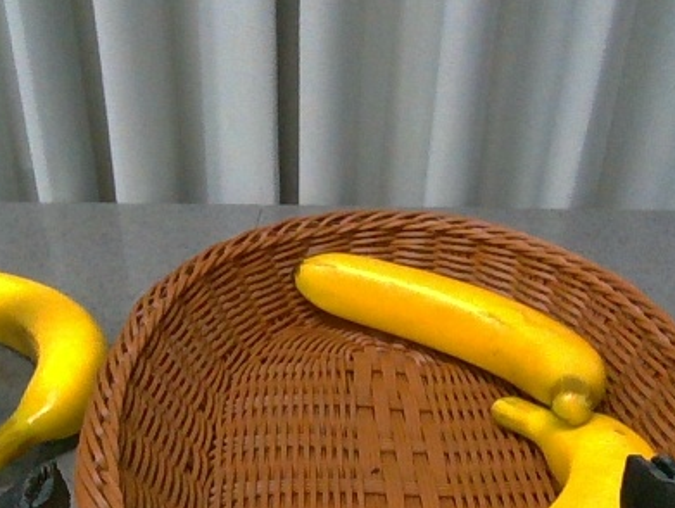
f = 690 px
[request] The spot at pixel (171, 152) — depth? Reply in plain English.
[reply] It's about 62.0 cm away.
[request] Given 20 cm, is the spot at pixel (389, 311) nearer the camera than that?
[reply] No.
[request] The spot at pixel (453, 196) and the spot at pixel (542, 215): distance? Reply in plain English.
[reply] 8.0 cm
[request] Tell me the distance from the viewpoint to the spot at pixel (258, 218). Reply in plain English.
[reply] I'd say 60.5 cm.
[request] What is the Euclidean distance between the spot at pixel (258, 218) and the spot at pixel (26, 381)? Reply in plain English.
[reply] Straight line: 27.8 cm.
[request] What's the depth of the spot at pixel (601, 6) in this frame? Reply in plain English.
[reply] Looks like 57.6 cm.
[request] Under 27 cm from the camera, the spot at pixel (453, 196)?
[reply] No.
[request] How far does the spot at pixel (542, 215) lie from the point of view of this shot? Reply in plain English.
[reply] The camera is 63.6 cm from the spot at pixel (542, 215).
